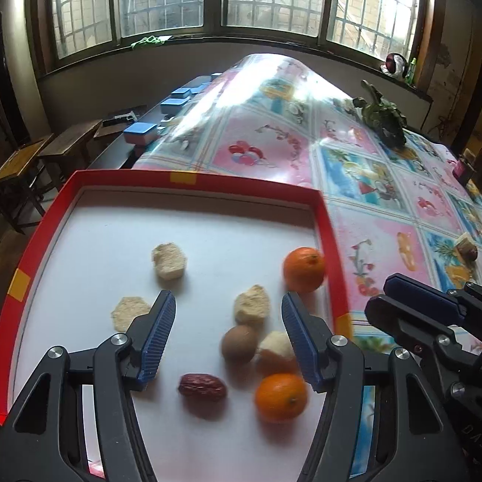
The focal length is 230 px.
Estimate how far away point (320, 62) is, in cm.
87.6
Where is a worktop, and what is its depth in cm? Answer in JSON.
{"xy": [372, 237], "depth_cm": 21.7}
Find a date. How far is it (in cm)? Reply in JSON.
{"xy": [202, 386], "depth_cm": 11.6}
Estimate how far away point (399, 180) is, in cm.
29.1
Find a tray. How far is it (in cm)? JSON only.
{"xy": [194, 182], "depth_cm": 21.5}
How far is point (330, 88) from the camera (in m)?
0.440
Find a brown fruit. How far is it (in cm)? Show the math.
Position in the image: (239, 343)
Edges: (221, 339), (257, 347)
Size in pixels = sqrt((257 - 221)^2 + (347 - 339)^2) = 37 px
Physical size: about 2.3 cm
Distance = focal length * physical size / size in pixels = 230 * 2.3 / 37 = 14.3 cm
